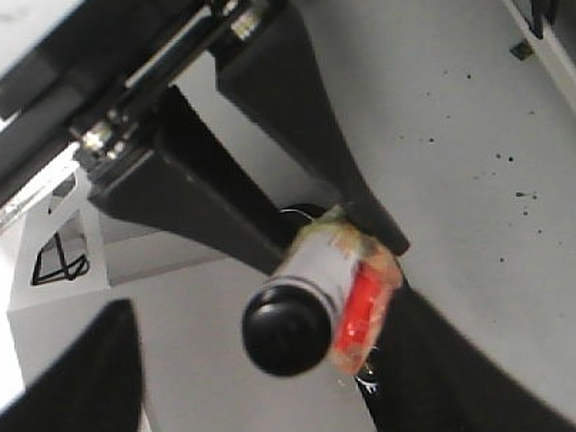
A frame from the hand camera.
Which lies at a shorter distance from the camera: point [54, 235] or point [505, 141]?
point [54, 235]
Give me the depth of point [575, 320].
102.3 cm
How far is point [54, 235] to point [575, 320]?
76.4 cm
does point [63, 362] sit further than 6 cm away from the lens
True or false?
true
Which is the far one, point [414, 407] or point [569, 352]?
point [569, 352]
